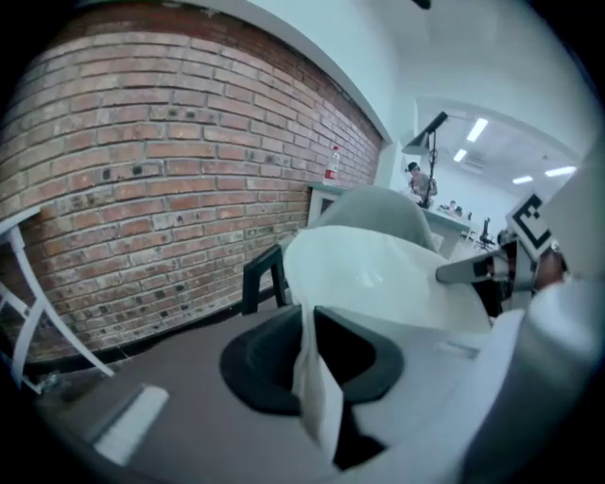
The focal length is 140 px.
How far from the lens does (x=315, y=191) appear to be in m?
0.815

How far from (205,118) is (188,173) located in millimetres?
200

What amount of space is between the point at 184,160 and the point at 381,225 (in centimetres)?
67.2

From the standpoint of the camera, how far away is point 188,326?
53.7cm

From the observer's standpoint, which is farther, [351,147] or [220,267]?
[351,147]

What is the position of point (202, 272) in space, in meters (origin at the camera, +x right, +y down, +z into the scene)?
(-0.443, 0.155, 0.539)

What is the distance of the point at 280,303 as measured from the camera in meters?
0.389

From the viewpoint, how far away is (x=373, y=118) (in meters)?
0.942

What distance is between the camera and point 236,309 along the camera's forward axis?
2.461 feet

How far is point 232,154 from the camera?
0.464m

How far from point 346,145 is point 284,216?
2.457ft

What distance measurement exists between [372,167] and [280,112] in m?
1.308

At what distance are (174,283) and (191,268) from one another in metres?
0.098

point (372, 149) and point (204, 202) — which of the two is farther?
point (372, 149)

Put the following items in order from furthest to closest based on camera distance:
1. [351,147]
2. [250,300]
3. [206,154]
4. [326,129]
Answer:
[351,147]
[326,129]
[206,154]
[250,300]

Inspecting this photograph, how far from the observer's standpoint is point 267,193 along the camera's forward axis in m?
0.648

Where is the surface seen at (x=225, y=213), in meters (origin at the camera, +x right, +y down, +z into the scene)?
(-0.320, -0.099, 0.535)

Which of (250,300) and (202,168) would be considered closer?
(250,300)

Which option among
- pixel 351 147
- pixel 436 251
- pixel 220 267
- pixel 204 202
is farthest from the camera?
pixel 351 147

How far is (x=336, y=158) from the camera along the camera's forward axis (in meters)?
0.743

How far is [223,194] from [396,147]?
1900 mm

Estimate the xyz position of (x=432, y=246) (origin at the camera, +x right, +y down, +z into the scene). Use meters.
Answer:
(0.367, 0.025, 0.325)

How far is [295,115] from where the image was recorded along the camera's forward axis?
57.5 cm
